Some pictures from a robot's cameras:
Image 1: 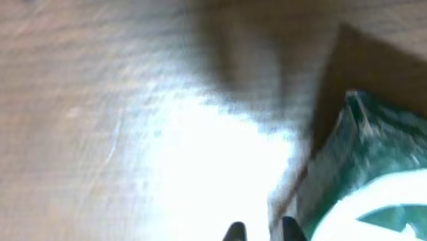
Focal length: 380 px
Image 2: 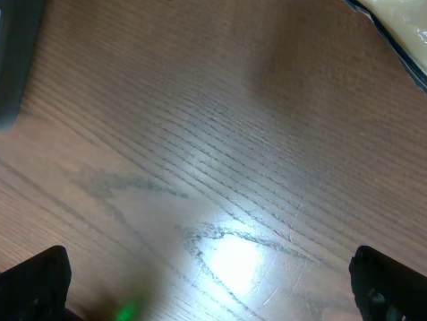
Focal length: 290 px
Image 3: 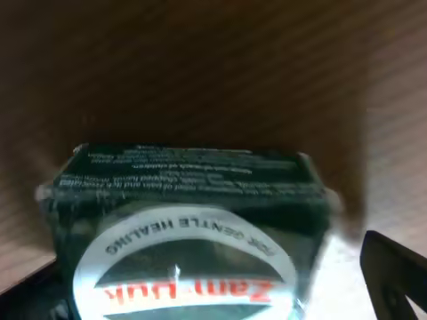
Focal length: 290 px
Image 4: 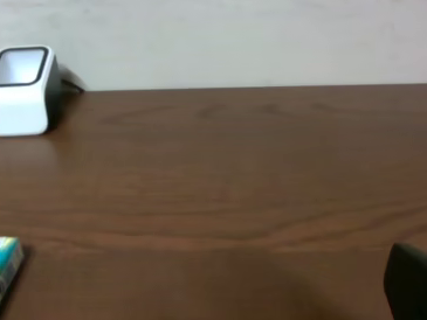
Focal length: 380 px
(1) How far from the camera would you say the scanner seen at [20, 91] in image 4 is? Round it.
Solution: Roughly 0.45 m from the viewpoint.
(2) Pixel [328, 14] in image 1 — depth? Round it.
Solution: Roughly 0.10 m from the viewpoint.
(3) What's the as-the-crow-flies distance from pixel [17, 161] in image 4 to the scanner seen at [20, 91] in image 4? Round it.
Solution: roughly 0.09 m
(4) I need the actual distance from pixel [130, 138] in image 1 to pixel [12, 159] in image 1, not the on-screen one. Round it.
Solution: My estimate is 0.04 m.
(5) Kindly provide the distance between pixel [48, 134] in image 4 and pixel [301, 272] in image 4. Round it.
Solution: About 0.36 m.
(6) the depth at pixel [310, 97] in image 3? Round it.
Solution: Estimated at 0.08 m.
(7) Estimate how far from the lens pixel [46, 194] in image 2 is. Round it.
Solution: Somewhere near 0.26 m.
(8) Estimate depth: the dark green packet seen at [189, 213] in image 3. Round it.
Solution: 0.06 m from the camera.
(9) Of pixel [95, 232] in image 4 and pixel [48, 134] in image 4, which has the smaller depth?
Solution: Pixel [95, 232] in image 4, by the look of it.
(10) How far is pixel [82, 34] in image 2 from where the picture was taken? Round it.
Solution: I'd estimate 0.21 m.
